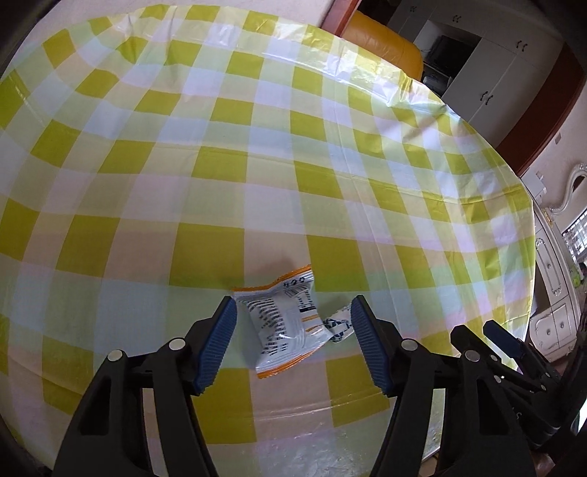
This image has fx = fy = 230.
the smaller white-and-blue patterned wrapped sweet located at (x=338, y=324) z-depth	15.6 cm.
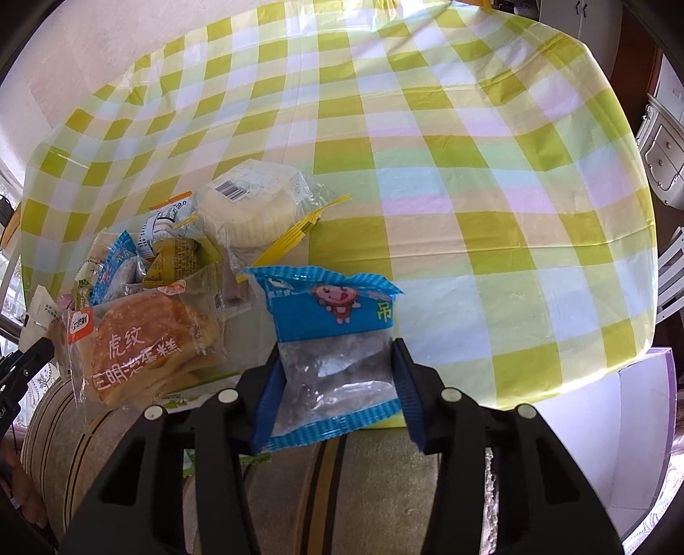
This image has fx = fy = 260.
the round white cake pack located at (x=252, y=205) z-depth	15.3 cm.
